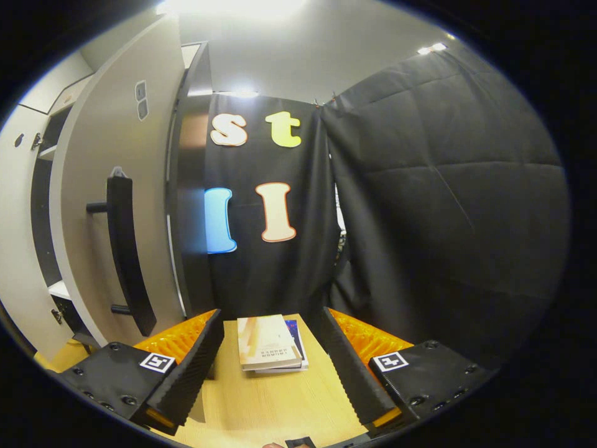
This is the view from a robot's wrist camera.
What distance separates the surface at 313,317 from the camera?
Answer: About 103.8 cm
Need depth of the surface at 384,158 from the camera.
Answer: About 65.6 cm
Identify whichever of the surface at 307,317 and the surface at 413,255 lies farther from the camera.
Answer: The surface at 307,317
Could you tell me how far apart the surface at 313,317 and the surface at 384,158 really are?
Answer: About 99.6 cm
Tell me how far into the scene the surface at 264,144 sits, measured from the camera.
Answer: About 91.3 cm
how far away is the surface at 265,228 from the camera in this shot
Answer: About 90.4 cm
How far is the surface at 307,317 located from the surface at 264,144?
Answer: About 109.4 cm
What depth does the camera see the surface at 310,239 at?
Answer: About 100.1 cm
